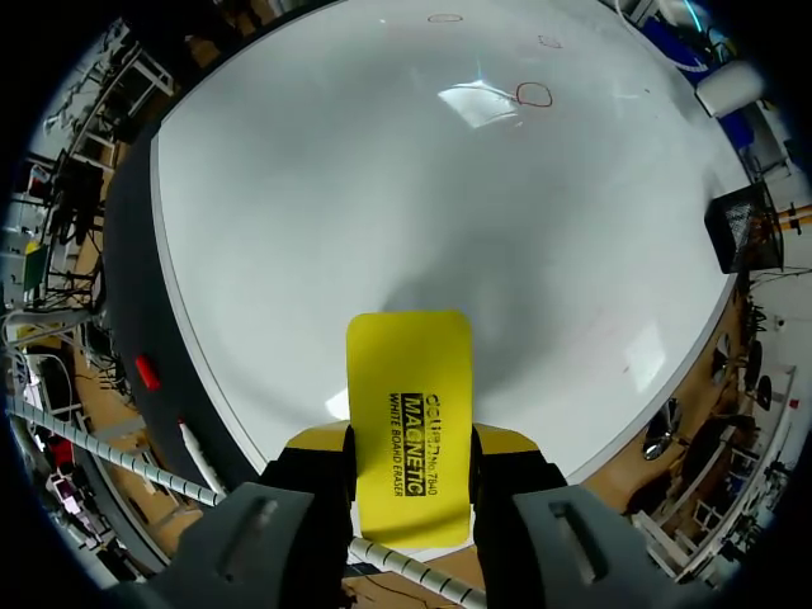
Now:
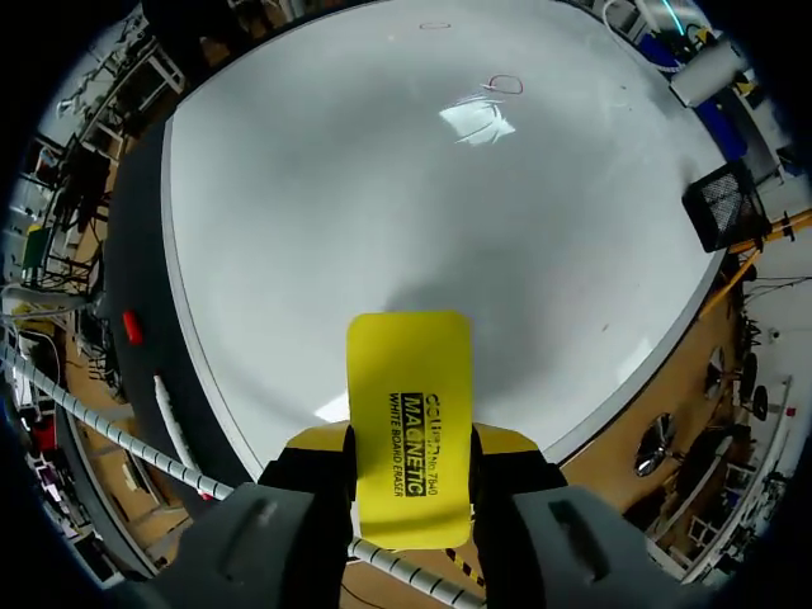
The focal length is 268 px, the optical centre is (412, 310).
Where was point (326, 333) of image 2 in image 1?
hidden
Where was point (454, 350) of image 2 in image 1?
moved
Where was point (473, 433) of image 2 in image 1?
on the gripper
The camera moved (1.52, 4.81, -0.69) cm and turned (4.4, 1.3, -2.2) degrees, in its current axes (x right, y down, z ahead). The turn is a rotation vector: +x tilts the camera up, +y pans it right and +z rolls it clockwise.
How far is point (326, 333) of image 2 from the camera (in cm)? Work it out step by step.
In image 1: hidden, so can't triangulate
Depth ~ 15.6 cm
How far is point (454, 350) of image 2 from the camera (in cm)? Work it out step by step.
In image 1: it moved, so can't triangulate
Depth ~ 9.7 cm
